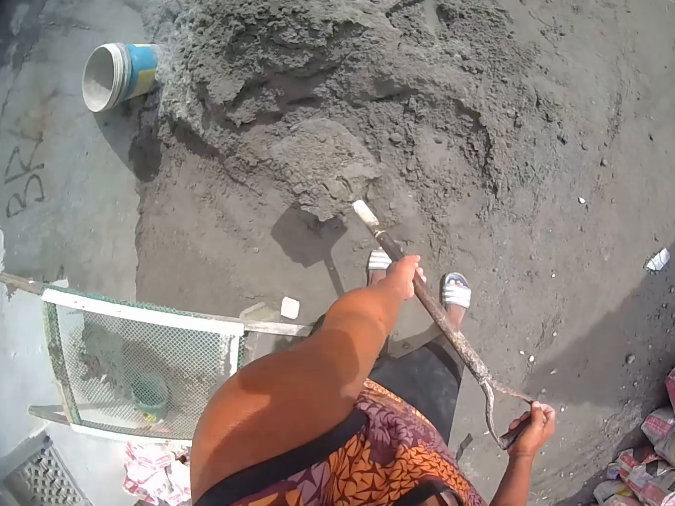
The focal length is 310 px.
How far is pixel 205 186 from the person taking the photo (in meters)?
1.515

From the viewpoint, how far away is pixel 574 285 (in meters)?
1.058

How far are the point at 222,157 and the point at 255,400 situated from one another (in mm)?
1371

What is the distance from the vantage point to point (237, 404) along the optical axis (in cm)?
16.3

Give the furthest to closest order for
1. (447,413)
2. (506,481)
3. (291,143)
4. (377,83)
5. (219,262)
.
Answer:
(219,262) → (377,83) → (291,143) → (447,413) → (506,481)

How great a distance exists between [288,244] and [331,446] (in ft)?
4.290

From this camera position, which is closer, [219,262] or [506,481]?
[506,481]

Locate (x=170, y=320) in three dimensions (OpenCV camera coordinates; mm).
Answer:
(-713, 263, 1141)

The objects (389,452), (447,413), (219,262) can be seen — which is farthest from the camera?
(219,262)

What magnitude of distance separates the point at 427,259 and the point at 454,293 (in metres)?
0.178

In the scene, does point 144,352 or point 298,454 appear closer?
point 298,454

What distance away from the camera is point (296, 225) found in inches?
55.44

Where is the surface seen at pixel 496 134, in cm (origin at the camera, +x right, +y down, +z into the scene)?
(59.6, -47.4, 102.5)

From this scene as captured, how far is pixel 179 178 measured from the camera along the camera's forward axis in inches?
63.66

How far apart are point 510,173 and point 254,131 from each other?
1.095 m

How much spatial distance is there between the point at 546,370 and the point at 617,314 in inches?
18.10

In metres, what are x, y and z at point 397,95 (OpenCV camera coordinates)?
(0.203, -0.598, 1.048)

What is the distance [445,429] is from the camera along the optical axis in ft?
1.796

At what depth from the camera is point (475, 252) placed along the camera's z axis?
1169 millimetres

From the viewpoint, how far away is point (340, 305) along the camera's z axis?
16.60 inches

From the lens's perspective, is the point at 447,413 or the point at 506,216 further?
the point at 506,216

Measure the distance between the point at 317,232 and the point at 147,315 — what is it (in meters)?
0.837

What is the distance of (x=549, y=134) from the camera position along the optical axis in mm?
1023
